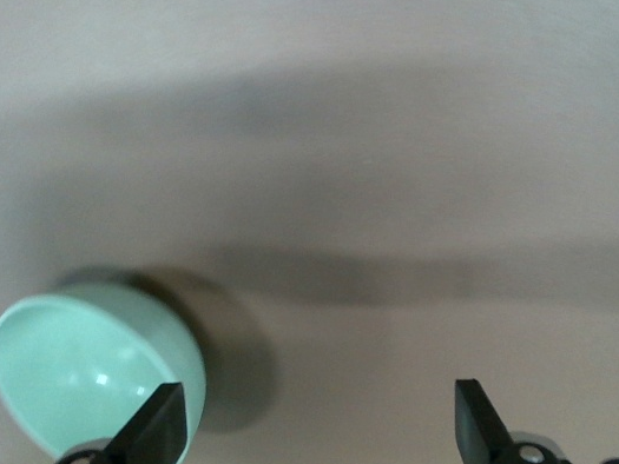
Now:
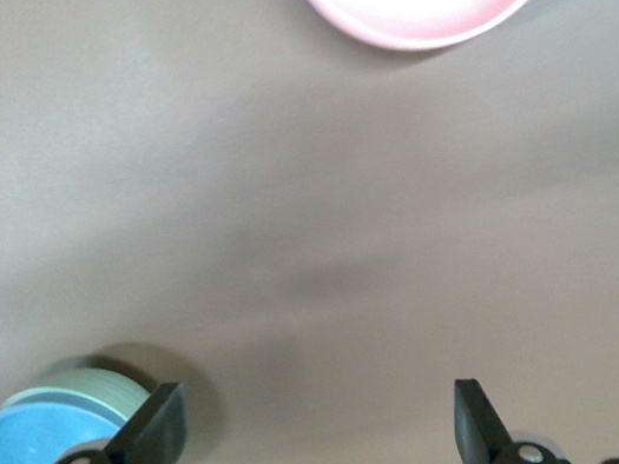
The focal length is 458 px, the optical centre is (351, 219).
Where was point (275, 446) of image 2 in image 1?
[324, 448]
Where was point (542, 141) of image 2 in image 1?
out of view
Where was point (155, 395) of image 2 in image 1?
on the gripper
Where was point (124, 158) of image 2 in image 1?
[256, 5]
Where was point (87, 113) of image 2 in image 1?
out of view
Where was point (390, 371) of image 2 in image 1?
[520, 402]
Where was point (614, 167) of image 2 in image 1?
out of view
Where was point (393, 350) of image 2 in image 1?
[536, 377]
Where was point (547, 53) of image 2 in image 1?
out of view
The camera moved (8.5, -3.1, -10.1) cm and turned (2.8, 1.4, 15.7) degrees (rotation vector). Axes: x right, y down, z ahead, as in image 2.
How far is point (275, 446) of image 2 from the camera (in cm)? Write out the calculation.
Same point in image 1: (324, 448)
Lens distortion: small
Corrected for the turn = (324, 448) rotated by (-2.8, -1.4, -15.7) degrees = (380, 477)
Parallax in x = 380 - 275 = 105 px
Pixels from centre = 380 - 351 = 29 px
Depth = (focal length * move right - pixels from centre * move ahead) / parallax = (458 * 8.5 - 29 * (-10.1)) / 105 = (3893 - (-292.9)) / 105 = 4185.9 / 105 = 39.9 cm
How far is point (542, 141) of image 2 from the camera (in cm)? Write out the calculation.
Same point in image 1: out of view, so can't triangulate
Depth: about 28.2 cm
